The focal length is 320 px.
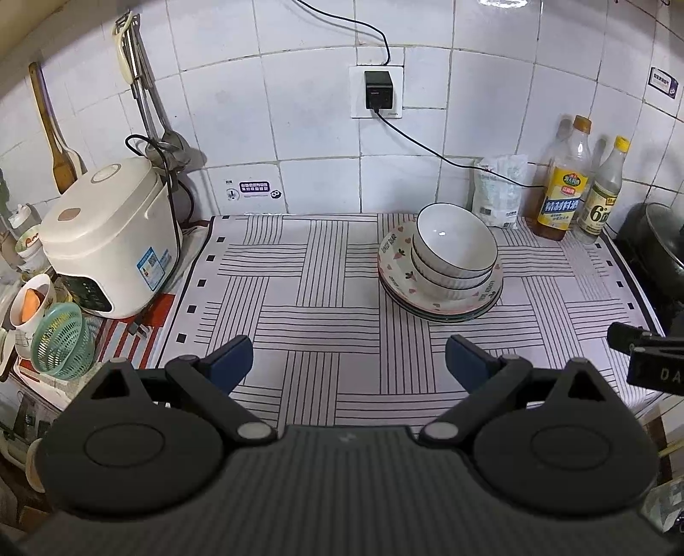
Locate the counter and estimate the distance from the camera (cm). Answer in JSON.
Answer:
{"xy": [324, 324], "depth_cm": 46.2}

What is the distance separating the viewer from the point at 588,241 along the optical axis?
54.3 centimetres

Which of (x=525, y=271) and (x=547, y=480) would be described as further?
(x=525, y=271)

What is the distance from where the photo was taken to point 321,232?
1.970ft

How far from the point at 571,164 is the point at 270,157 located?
1.831 feet

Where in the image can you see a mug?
(31, 303)

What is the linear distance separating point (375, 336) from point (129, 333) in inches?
15.97

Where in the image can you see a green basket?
(64, 342)

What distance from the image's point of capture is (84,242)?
13.42 inches

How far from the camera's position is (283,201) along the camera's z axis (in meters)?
0.626

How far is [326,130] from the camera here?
51.4cm

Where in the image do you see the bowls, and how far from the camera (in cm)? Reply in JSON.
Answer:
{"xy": [452, 243], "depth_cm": 40.5}

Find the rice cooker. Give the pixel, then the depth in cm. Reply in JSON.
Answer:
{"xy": [107, 239], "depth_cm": 36.5}

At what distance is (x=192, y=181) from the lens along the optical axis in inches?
23.23

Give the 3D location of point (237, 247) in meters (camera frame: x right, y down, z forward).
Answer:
(-0.206, -0.032, 0.583)

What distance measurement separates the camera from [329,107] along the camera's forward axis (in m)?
0.484

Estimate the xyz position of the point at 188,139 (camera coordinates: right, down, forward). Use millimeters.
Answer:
(-298, -237, 520)

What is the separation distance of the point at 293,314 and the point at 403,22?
1.584 ft

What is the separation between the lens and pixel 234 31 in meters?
0.377

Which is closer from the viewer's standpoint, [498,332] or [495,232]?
[498,332]

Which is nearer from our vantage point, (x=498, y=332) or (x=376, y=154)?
(x=498, y=332)

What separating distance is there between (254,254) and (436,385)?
0.385 meters
